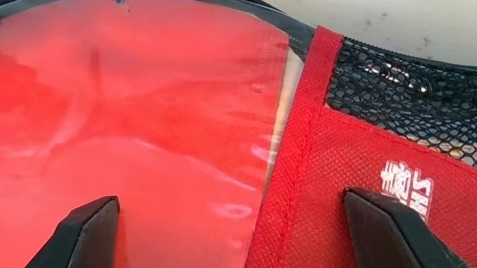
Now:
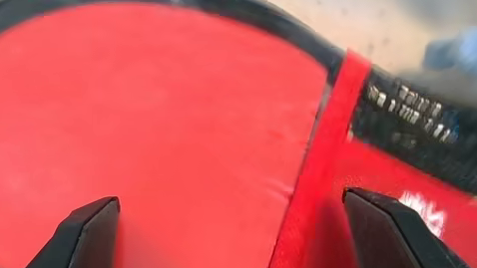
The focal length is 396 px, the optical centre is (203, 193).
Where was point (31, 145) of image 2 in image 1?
[8, 138]
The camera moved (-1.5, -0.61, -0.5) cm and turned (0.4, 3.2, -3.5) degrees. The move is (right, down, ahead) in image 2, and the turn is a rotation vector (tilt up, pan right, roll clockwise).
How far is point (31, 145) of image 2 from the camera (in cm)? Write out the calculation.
In image 1: (8, 138)
Lens distortion: small
Corrected for the turn = (8, 138) rotated by (-0.4, -3.2, 3.5) degrees = (-16, 126)
Disparity in x = -16 − 31 = -47 px
Pixels from centre = -16 − 203 = -219 px
Depth = (focal length × move right − pixels from centre × move ahead) / disparity = (396 × (-1.5) − (-219) × (-0.5)) / (-47) = (-594 − 109.5) / (-47) = -703.5 / (-47) = 15.0 cm
